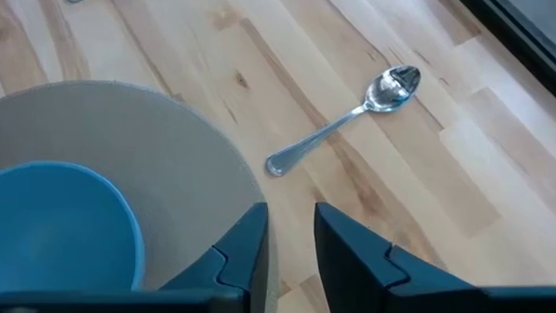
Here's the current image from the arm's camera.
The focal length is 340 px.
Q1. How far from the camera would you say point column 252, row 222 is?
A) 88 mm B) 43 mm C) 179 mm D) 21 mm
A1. A)

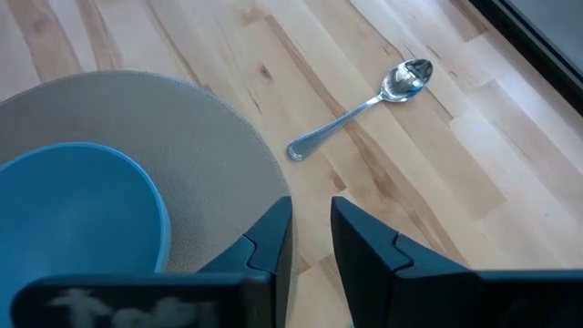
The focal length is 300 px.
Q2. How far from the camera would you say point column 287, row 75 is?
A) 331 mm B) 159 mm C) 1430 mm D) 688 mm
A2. A)

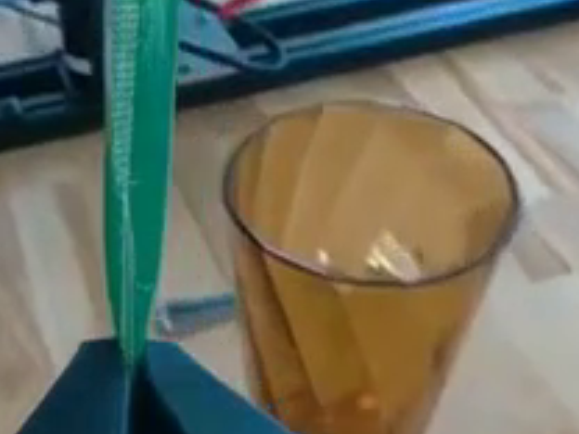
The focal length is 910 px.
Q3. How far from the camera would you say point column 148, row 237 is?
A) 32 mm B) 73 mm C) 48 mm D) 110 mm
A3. D)

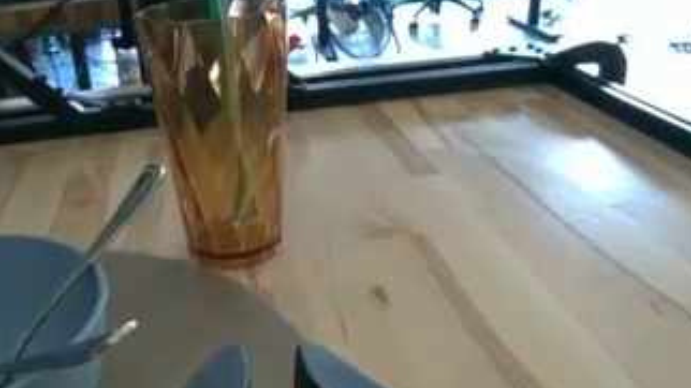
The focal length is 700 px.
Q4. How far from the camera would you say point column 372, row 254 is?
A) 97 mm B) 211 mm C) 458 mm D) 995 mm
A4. C)

